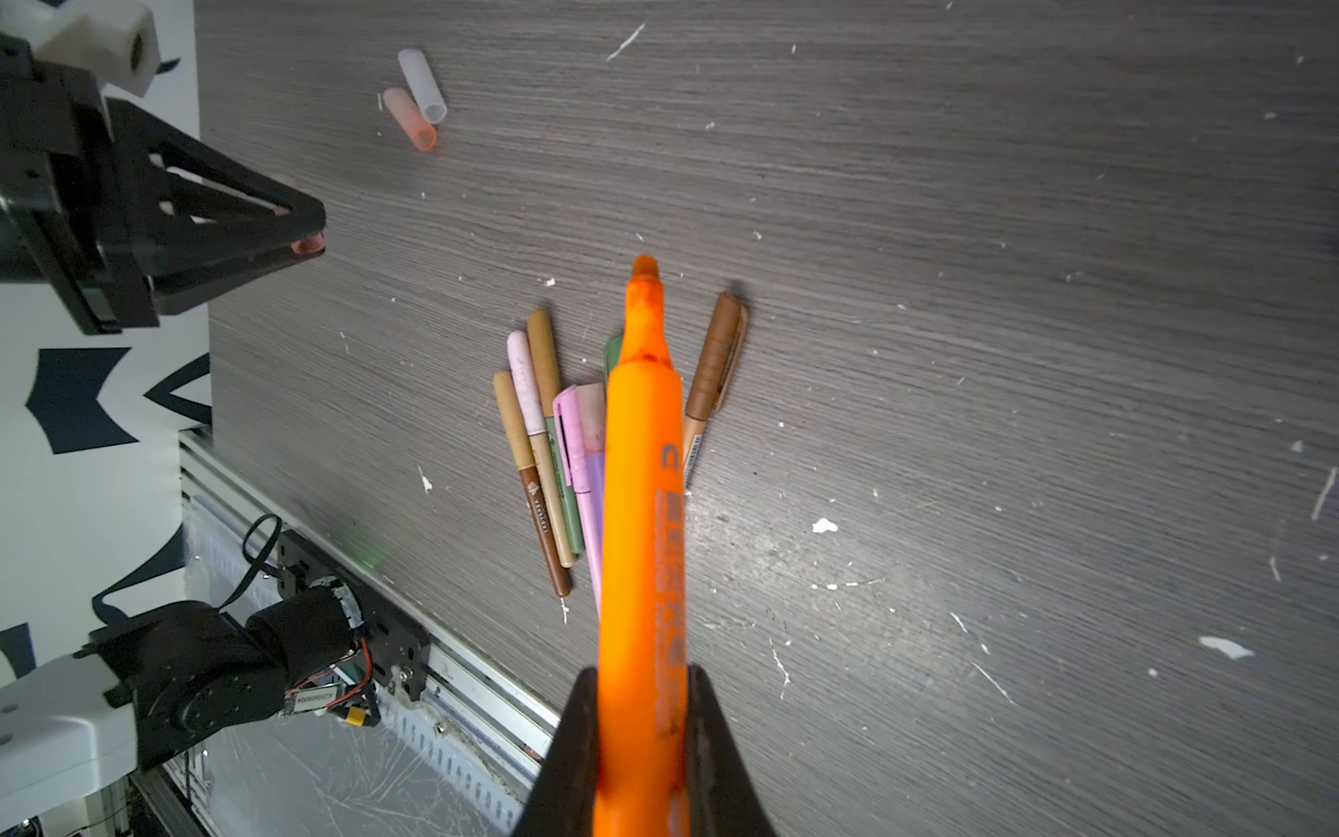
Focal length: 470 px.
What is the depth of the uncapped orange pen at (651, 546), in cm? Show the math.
Real size ≈ 1.5 cm
Endpoints: (603, 546), (685, 546)
Size in the image = 685 - 603 = 82 px
Depth = focal length · real size / size in the image = 470 · 1.5 / 82 = 8.6 cm
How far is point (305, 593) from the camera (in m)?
0.395
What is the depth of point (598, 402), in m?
0.266
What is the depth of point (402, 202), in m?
0.329
